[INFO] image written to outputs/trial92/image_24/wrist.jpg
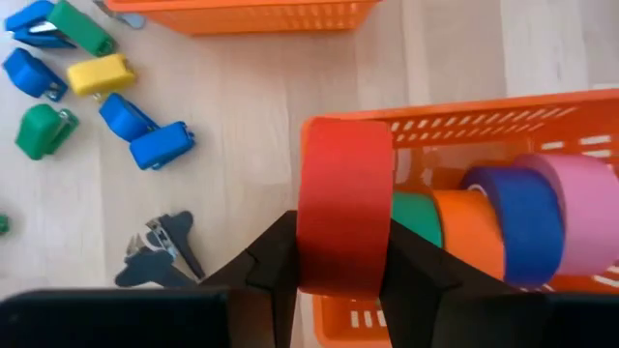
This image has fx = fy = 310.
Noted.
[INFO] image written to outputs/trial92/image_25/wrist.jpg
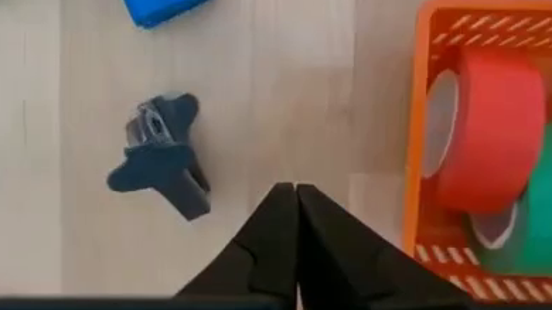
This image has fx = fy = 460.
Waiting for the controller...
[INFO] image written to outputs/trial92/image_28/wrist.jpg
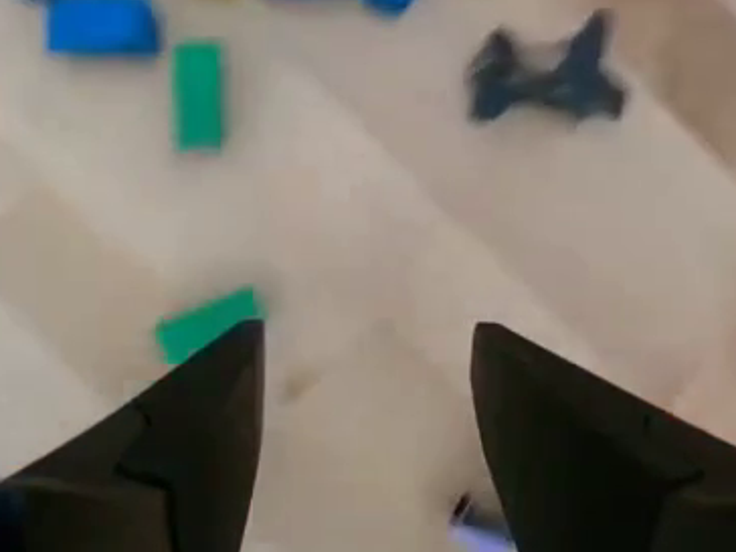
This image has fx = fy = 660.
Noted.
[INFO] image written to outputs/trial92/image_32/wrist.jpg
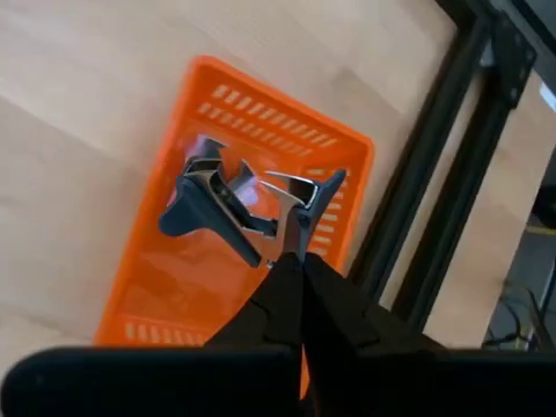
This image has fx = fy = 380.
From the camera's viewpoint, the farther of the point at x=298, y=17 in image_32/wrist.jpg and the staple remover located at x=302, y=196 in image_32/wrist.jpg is the point at x=298, y=17 in image_32/wrist.jpg.
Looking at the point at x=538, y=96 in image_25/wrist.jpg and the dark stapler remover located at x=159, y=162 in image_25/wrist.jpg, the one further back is the dark stapler remover located at x=159, y=162 in image_25/wrist.jpg.
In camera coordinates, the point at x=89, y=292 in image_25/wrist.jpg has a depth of 23 centimeters.
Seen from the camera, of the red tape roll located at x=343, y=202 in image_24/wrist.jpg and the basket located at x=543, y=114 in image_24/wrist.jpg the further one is the basket.
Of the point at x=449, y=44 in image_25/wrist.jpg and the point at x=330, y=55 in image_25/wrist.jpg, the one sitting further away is the point at x=330, y=55 in image_25/wrist.jpg.
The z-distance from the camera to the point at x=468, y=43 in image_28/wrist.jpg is 25 centimeters.
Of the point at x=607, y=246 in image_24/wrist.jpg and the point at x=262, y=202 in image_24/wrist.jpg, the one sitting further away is the point at x=262, y=202 in image_24/wrist.jpg.
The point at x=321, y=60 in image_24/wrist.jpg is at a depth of 21 centimeters.
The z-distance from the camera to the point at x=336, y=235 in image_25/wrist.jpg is 8 centimeters.
